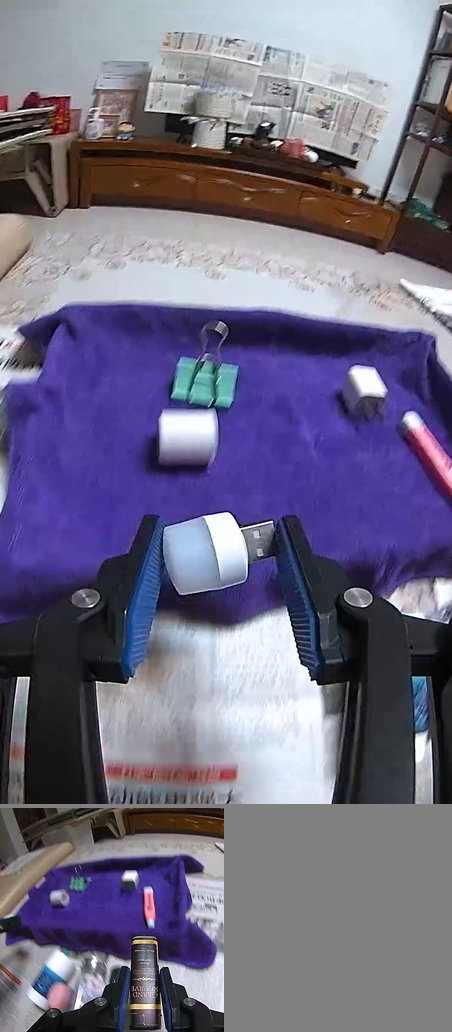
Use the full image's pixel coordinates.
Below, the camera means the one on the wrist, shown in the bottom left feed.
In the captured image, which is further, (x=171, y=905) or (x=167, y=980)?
(x=171, y=905)

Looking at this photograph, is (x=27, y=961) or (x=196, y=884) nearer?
(x=27, y=961)

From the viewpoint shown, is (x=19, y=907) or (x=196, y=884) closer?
(x=196, y=884)

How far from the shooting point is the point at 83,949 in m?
0.222

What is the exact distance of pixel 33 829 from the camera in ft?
4.387

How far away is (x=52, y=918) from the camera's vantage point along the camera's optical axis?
0.301 metres

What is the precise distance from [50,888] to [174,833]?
191.3cm

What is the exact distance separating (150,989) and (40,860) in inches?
22.69

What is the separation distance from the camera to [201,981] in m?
0.150

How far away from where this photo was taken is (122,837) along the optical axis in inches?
76.45

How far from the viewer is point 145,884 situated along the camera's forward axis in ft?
0.968

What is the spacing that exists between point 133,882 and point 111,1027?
0.249m

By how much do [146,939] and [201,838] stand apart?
1.971m

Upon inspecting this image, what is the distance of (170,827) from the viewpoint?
5.436ft

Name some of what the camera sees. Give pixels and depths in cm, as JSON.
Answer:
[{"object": "dark lighter", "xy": [144, 979], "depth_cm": 10.9}, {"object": "bottles", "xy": [49, 982], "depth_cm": 17.0}, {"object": "pink marker", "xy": [150, 906], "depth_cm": 23.2}]

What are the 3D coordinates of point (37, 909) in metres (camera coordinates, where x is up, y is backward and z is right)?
(0.027, -0.339, -0.174)

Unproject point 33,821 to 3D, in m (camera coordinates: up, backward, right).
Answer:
(2.564, -3.213, -2.199)

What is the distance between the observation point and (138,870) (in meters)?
0.332
